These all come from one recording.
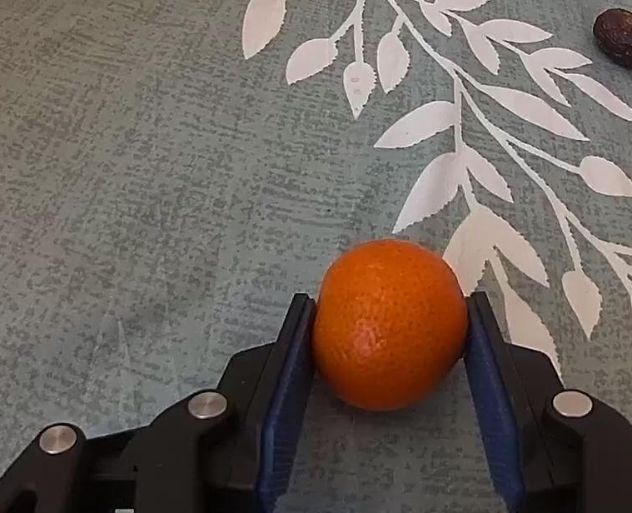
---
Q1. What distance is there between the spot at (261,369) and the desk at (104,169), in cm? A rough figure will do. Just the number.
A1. 9

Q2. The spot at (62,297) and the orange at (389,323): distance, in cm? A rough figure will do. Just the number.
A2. 9

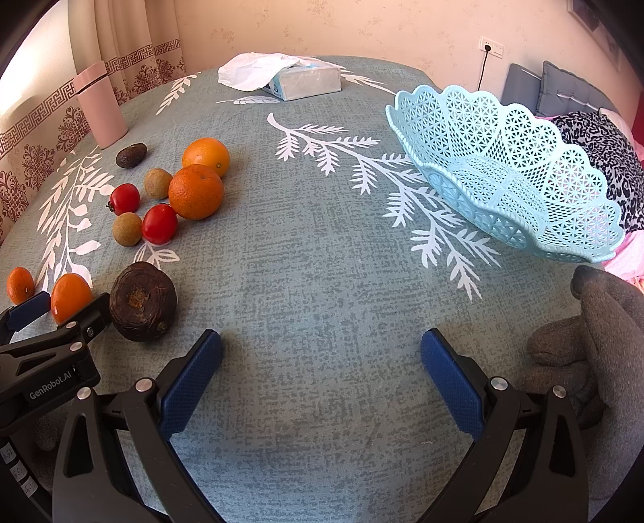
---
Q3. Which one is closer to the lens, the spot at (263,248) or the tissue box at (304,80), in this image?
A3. spot at (263,248)

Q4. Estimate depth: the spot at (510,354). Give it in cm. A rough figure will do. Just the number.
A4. 10

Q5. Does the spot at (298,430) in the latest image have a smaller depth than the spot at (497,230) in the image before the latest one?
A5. Yes.

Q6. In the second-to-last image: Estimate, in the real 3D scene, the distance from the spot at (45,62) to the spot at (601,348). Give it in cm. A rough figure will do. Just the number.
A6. 21

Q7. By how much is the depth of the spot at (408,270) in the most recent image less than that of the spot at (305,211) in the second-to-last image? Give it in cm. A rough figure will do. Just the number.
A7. 2

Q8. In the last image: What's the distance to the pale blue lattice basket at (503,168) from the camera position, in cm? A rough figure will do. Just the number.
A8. 18

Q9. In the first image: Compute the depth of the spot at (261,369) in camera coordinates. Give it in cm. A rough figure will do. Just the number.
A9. 10

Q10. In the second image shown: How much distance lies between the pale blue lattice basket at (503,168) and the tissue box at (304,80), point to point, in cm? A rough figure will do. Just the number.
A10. 26

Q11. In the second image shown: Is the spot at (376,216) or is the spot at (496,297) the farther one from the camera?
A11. spot at (376,216)

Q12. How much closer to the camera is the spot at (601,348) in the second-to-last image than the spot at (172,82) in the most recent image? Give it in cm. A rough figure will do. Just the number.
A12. 23

